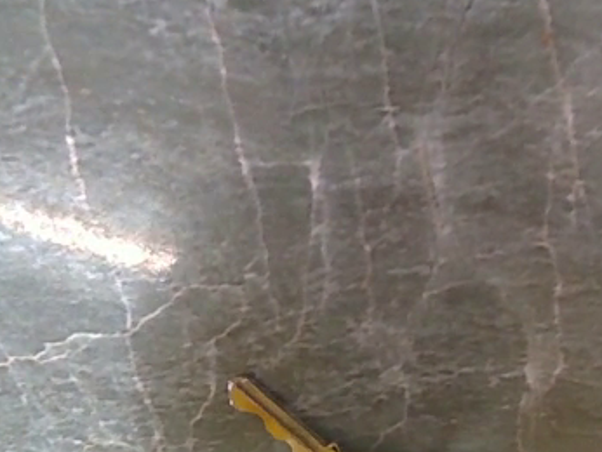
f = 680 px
The image puts the spot at pixel x=519, y=79 at a depth of seven centimetres.
The distance between the lens and the spot at pixel x=42, y=14 is eight centimetres.
Relative to the camera, the spot at pixel x=510, y=273 sits at a depth of eight centimetres.
The Euclidean distance from the spot at pixel x=508, y=440 to the spot at pixel x=519, y=79 measures four centimetres.
The spot at pixel x=9, y=171 sits eight centimetres from the camera.
The camera sees the spot at pixel x=307, y=16 at a depth of seven centimetres.
